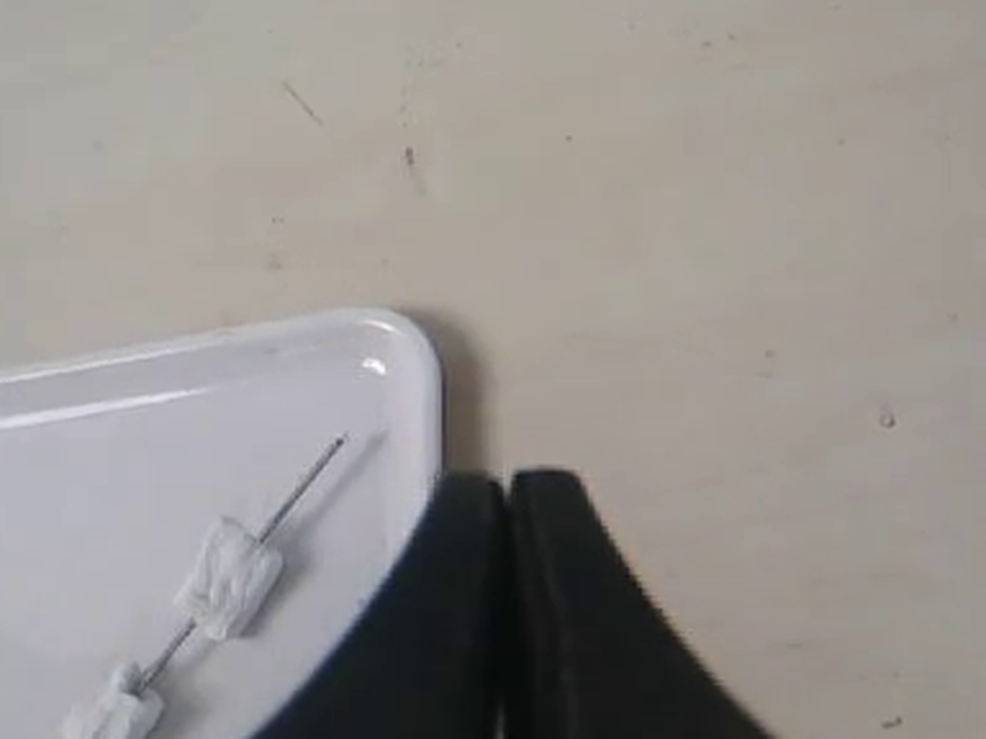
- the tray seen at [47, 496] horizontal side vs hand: left
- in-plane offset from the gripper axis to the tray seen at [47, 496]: 6 in to the left, then 6 in down
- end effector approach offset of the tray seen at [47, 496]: 10 in
